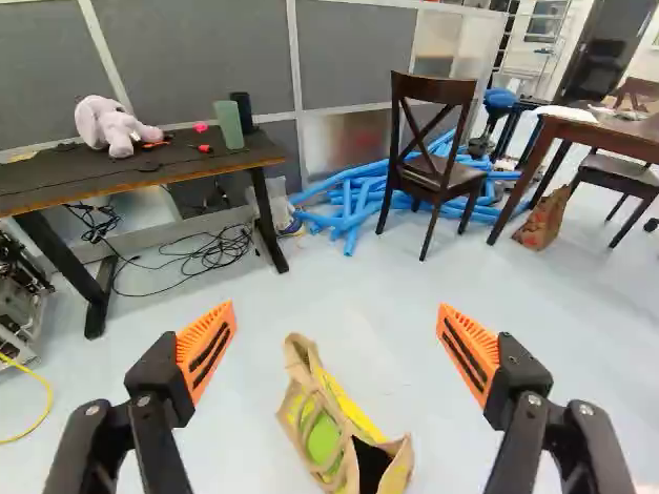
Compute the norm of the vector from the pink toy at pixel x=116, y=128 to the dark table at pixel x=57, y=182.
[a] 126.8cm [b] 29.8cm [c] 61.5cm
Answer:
[b] 29.8cm
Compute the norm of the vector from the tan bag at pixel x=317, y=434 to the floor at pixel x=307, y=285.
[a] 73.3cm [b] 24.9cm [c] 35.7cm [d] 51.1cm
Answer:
[a] 73.3cm
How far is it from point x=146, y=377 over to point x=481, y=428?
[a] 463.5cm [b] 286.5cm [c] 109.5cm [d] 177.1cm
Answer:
[c] 109.5cm
